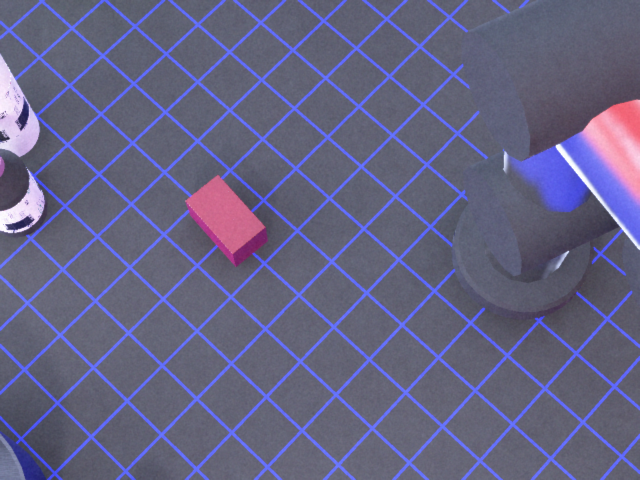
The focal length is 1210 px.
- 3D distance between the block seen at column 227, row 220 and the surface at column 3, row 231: 22 centimeters
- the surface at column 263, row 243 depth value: 116 centimeters
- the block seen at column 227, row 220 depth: 112 centimeters
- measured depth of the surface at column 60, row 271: 115 centimeters
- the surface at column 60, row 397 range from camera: 112 centimeters
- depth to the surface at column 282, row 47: 123 centimeters
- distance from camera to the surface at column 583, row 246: 112 centimeters
